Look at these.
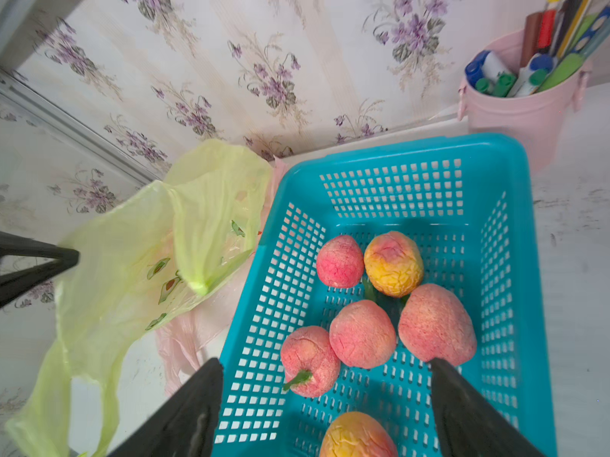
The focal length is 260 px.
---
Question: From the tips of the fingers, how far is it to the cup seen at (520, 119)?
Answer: 11.1 inches

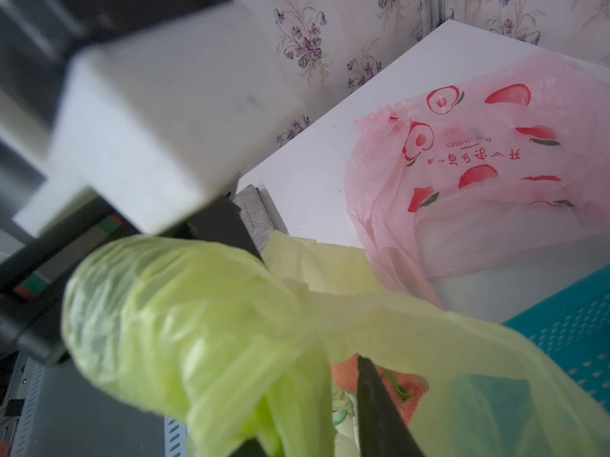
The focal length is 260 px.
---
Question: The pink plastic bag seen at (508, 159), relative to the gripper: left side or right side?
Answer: right

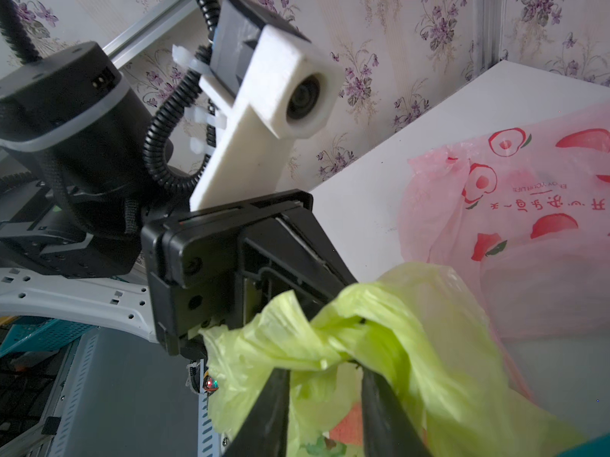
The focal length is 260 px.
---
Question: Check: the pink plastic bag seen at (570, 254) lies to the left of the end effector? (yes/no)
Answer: no

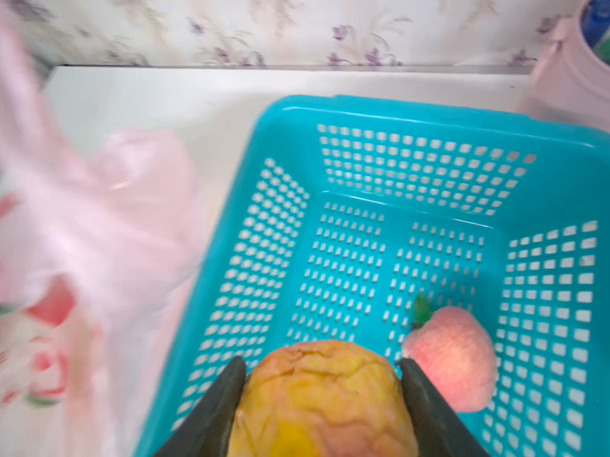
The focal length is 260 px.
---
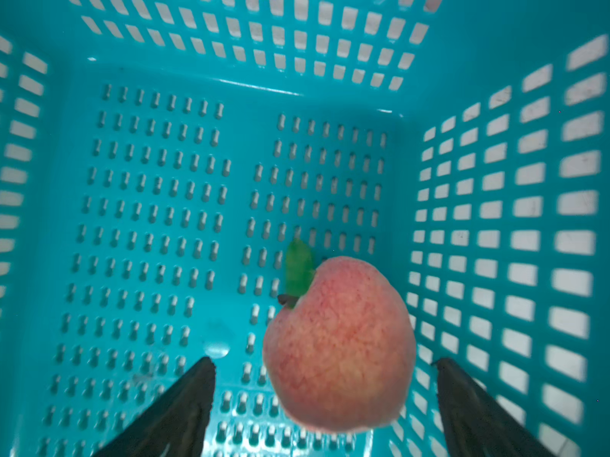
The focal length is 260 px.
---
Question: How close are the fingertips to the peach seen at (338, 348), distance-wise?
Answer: 0.5 inches

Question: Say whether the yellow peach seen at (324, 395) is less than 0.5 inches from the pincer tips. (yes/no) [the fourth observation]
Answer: no

